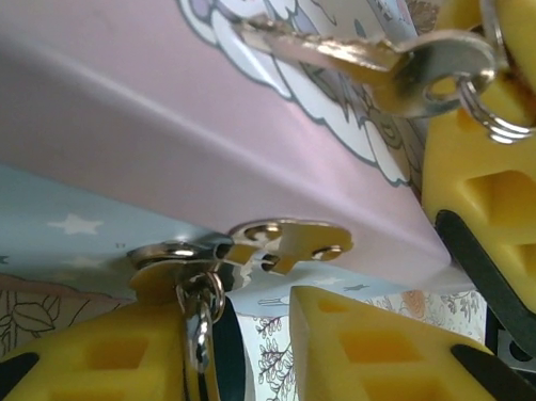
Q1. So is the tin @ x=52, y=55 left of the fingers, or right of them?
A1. For the tin @ x=52, y=55, it's left.

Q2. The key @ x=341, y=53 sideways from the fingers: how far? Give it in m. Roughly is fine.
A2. 0.01 m to the right, more or less.

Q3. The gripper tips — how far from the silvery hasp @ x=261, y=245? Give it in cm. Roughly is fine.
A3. 4 cm away.

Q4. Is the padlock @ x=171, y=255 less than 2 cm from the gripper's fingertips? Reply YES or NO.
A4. NO.

